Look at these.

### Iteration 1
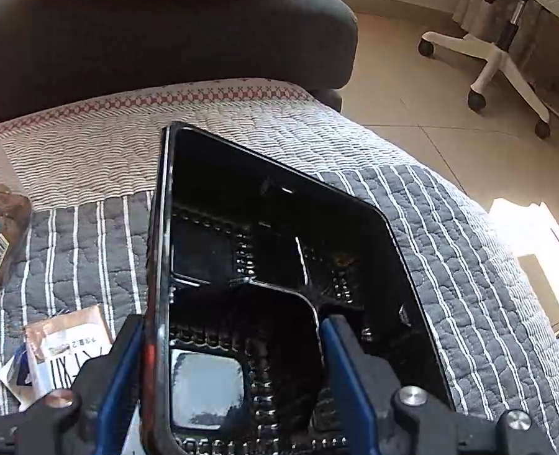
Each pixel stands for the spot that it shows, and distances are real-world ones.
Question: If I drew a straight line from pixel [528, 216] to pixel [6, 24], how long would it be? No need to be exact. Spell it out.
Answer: One thousand eighty-five millimetres.

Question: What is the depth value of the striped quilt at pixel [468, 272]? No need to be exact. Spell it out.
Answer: Three hundred nineteen millimetres.

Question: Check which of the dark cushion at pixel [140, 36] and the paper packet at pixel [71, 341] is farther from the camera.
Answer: The dark cushion.


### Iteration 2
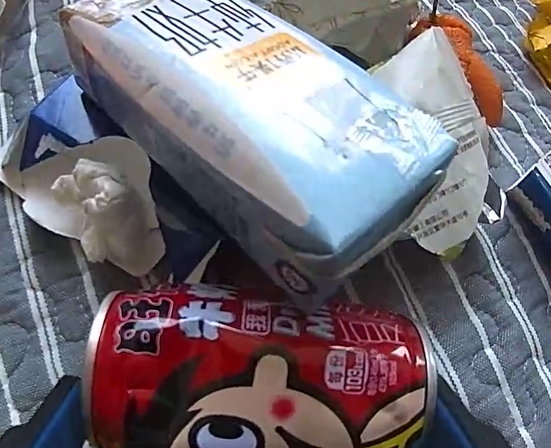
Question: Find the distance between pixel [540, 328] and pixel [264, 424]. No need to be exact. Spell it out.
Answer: One hundred twenty-eight millimetres.

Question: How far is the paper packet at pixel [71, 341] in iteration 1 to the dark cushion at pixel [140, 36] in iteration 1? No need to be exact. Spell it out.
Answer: Three hundred fourteen millimetres.


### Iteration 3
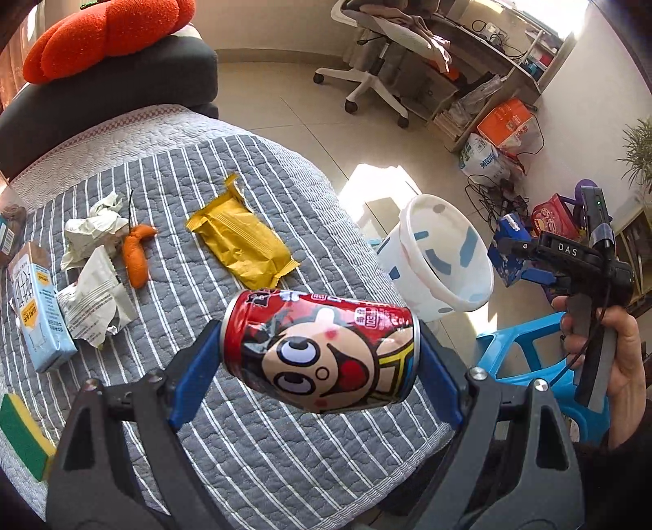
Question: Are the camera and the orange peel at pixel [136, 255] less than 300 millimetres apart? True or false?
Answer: True.

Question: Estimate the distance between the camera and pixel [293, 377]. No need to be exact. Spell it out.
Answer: Eighty-eight millimetres.

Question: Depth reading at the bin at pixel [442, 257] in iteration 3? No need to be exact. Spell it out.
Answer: Four hundred twenty-five millimetres.

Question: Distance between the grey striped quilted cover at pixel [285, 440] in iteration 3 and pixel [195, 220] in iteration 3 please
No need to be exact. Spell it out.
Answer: Two hundred thirty-nine millimetres.


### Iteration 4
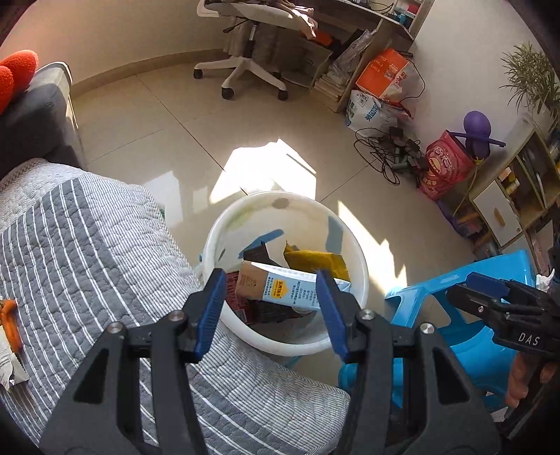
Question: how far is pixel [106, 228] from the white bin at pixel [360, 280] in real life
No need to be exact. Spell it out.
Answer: Three hundred twelve millimetres.

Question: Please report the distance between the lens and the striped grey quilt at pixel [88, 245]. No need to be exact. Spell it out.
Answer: One hundred eighty-eight millimetres.

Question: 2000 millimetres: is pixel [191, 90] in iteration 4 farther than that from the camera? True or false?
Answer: False.

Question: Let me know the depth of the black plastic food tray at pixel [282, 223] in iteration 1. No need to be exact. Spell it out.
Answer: One hundred seventy-eight millimetres.

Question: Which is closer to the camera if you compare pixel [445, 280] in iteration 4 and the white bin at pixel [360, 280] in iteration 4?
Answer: The white bin at pixel [360, 280] in iteration 4.

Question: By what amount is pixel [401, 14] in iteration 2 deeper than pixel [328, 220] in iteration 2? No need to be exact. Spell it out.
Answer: Eighty-nine millimetres.

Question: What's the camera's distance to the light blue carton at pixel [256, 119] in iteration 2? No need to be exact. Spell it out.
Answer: Eighty-nine millimetres.

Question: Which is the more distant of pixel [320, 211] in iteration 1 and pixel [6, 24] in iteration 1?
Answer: Pixel [6, 24] in iteration 1.

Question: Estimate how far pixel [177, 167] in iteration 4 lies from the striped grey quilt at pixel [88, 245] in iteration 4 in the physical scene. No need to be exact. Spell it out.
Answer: Four hundred ninety-one millimetres.

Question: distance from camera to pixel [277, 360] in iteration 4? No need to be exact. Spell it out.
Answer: Three hundred five millimetres.

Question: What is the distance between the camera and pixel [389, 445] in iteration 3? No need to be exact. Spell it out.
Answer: Two hundred one millimetres.

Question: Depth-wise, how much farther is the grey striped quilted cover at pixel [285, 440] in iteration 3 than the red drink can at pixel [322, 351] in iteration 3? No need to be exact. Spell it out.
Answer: Ninety-two millimetres.

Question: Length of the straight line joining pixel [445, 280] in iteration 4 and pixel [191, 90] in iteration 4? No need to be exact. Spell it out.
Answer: One thousand two hundred eighty-eight millimetres.

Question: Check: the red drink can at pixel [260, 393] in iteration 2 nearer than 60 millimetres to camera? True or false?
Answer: False.

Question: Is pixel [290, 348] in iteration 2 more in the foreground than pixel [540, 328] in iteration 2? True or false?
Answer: True.

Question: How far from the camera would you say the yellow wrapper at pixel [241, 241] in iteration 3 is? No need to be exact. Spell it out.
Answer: Two hundred forty-seven millimetres.

